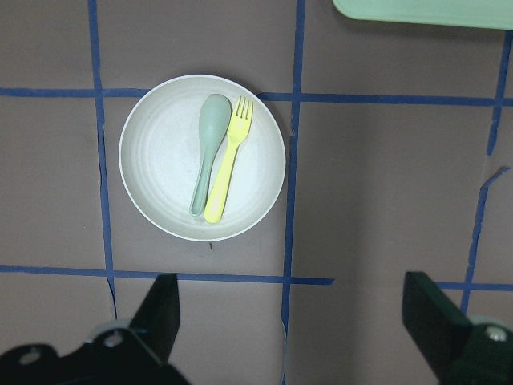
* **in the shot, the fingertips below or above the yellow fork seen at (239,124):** below
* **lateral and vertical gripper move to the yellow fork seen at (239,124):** left: 4.6 centimetres, then up: 5.7 centimetres
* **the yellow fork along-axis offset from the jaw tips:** 29.6 centimetres
